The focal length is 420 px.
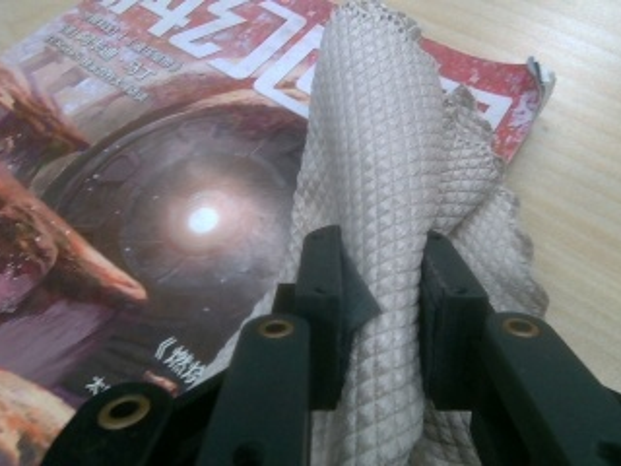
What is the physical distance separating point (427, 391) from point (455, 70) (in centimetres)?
11.6

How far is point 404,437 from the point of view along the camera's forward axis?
0.225 feet

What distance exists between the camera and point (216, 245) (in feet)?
0.407

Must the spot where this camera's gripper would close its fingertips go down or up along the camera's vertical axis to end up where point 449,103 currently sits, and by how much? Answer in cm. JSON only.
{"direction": "up", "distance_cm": 4.3}

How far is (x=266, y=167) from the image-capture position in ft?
0.442

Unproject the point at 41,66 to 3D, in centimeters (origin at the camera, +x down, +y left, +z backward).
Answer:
(-6.4, 10.3, -16.7)

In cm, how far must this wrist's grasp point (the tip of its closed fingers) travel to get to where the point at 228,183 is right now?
5.1

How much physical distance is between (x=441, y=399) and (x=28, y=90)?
17.6 centimetres

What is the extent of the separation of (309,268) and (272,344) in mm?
18

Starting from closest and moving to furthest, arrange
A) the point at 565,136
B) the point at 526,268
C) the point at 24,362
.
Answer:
the point at 526,268
the point at 24,362
the point at 565,136

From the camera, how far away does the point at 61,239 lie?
0.130 metres

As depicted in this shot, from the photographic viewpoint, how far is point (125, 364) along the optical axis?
0.111 metres

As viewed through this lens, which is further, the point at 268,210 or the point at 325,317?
the point at 268,210

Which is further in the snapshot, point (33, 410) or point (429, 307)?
point (33, 410)

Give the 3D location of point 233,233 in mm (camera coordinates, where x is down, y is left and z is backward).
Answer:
(0, 22, -125)

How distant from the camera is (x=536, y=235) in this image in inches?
4.90

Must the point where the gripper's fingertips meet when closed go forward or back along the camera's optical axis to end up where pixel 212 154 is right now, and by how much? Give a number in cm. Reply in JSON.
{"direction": "forward", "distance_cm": 2.8}

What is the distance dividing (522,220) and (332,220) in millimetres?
69

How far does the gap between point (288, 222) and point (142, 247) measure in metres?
0.043

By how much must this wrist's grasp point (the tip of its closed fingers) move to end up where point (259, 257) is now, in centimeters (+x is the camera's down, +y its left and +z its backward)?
(0.0, 2.9, -0.9)

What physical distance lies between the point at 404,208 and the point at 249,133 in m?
0.076

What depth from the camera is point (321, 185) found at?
0.099 m

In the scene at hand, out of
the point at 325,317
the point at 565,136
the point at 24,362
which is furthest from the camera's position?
the point at 565,136

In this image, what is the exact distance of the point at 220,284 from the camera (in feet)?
0.388

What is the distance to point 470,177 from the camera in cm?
9.7

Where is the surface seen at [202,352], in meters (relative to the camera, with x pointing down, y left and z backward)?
(0.031, 0.028, -0.110)
